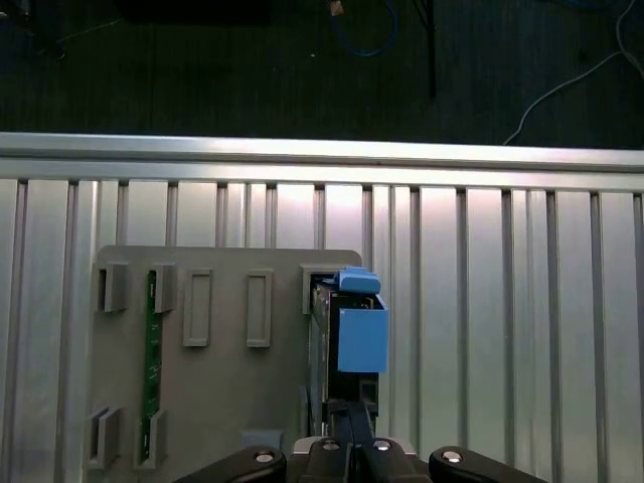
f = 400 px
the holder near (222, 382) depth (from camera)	30 centimeters
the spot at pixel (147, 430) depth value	28 centimeters
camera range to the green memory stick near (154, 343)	29 centimeters
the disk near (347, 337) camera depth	16 centimeters
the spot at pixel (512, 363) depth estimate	33 centimeters
